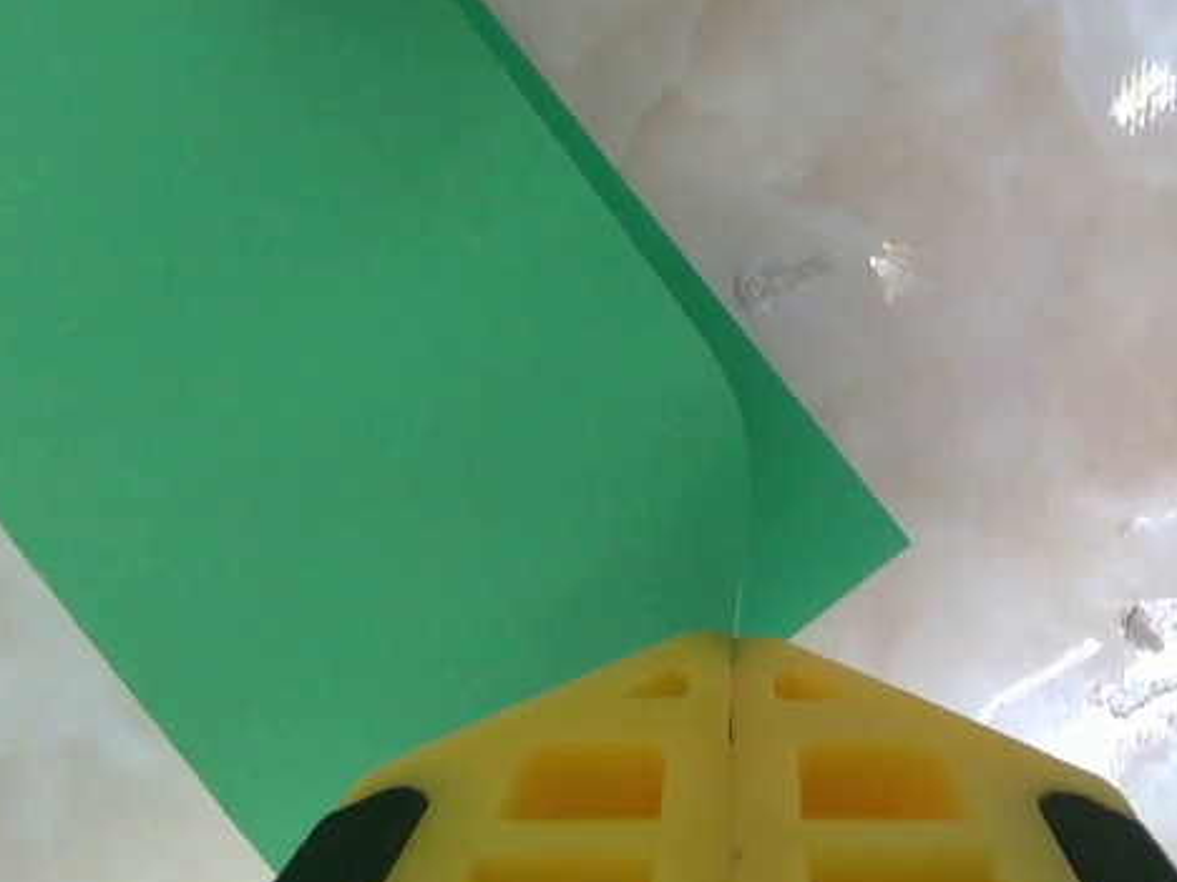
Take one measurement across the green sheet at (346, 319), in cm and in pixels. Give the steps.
True size ≈ 9.8 cm
Edge pixels: (36, 564), (581, 135)
Apparent size = √((581 − 36)² + (564 − 135)²) = 694 px
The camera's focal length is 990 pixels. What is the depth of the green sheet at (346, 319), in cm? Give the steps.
Depth = focal length × true size ÷ apparent size = 990 × 9.8 ÷ 694 = 14.0 cm
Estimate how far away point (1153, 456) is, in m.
0.137
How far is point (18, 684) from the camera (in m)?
0.145
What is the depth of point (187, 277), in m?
0.138
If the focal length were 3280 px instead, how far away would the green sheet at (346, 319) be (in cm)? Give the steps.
Depth = focal length × true size ÷ apparent size = 3280 × 9.8 ÷ 694 = 46.3 cm
